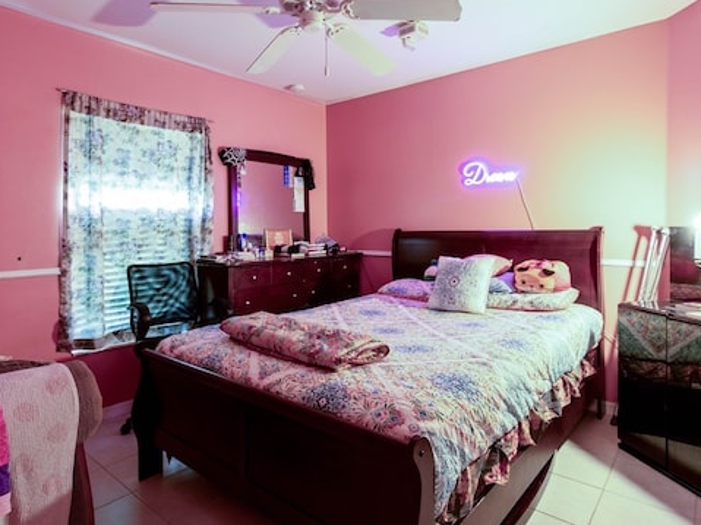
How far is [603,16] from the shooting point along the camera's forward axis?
300cm

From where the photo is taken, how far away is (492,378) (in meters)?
1.93

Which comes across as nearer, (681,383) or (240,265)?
(681,383)

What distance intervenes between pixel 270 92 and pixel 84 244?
239 cm

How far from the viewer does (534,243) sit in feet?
12.0

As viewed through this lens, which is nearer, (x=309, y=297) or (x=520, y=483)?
(x=520, y=483)

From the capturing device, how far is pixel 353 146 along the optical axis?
5.00m

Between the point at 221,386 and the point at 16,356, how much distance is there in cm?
200

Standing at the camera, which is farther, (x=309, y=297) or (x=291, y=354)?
(x=309, y=297)

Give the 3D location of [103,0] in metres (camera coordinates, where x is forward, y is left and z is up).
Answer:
(2.79, 1.60, 1.70)

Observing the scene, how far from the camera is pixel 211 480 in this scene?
2.22 m

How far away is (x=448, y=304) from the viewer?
129 inches

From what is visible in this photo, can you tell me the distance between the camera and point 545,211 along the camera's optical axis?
3.68m

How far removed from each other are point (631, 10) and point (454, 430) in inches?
124

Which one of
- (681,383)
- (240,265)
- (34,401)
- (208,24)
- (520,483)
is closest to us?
(34,401)

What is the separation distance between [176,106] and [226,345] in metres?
2.47

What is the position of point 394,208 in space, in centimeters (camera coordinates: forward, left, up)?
(472, -49, 60)

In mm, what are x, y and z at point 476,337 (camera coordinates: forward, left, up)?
(2535, -737, -431)

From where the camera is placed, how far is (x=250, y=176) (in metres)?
4.37

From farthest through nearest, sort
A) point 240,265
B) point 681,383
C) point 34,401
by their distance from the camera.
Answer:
point 240,265, point 681,383, point 34,401

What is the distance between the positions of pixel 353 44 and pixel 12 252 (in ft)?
8.75

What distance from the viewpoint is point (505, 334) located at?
257 cm

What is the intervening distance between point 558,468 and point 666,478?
582 mm
